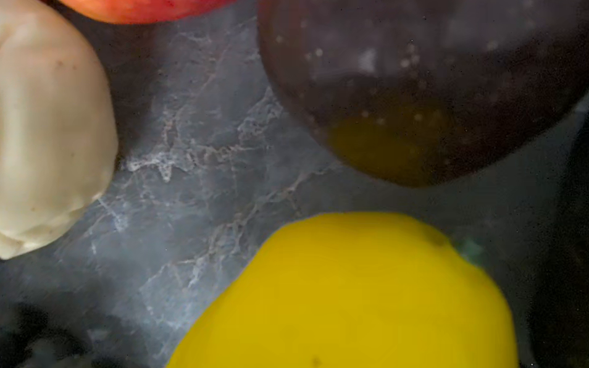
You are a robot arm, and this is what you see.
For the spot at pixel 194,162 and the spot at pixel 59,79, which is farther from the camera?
the spot at pixel 194,162

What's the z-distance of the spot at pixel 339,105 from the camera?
2.4 inches

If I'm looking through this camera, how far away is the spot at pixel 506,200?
4.0 inches

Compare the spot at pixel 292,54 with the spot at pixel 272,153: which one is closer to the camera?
the spot at pixel 292,54

